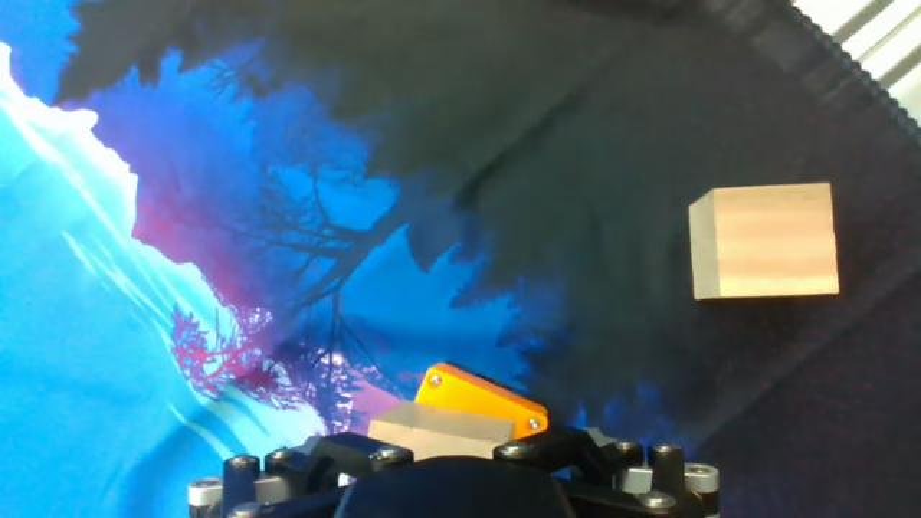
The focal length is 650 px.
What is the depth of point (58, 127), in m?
0.470
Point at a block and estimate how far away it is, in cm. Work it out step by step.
Position in the image: (763, 228)
Edges: (760, 186), (766, 295)
Span in pixels = sqrt((766 - 760)^2 + (295 - 186)^2) = 109 px
Real span ≈ 5.9 cm
Depth = focal length * real span / span in pixels = 650 * 5.9 / 109 = 35.2 cm
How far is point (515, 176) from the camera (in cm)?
42.8
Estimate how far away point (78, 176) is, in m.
0.464
